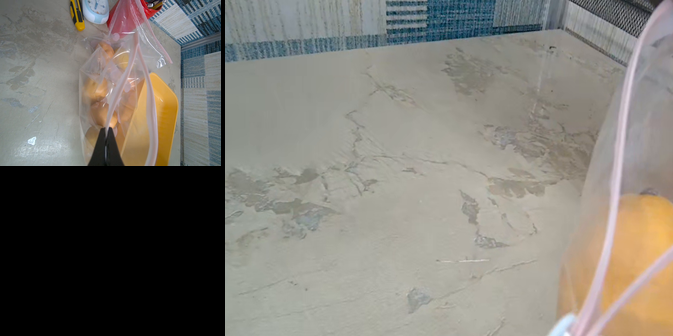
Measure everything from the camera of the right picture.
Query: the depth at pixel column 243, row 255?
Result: 30.5 centimeters
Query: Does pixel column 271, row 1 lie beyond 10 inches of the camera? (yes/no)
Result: Yes
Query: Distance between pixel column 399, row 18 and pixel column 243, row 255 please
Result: 44.3 centimeters
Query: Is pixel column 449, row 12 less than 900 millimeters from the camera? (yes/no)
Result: Yes
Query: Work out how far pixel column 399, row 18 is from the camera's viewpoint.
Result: 64.2 centimeters
